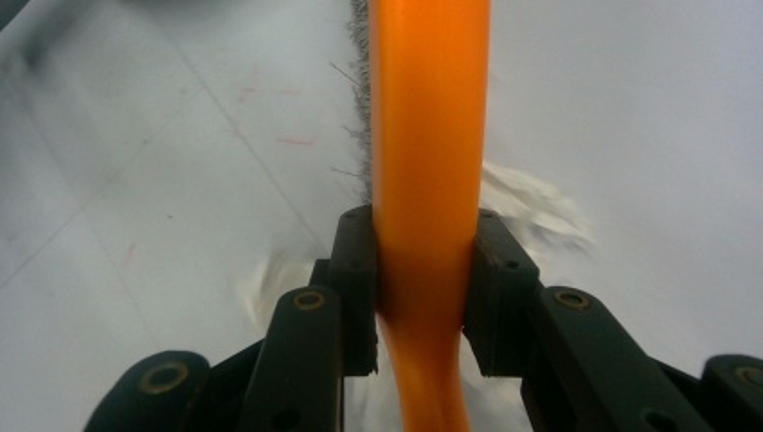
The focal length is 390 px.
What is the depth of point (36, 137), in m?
0.213
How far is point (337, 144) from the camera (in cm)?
16.6
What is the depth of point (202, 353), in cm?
17.2
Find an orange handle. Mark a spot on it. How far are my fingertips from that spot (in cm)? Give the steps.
Where the fingertips would meet: at (411, 238), depth ~ 11.2 cm
Orange handle: at (427, 35), depth ~ 7.3 cm
Ahead = object depth - fingertip depth = 7.3 - 11.2 = -3.9 cm
Right of the fingertips ~ 0.0 cm
Down from the fingertips ~ -4.0 cm
Distance = sqrt(ahead**2 + right**2 + down**2) = sqrt((-3.9)**2 + 0.0**2 + (-4.0)**2) = 5.6 cm
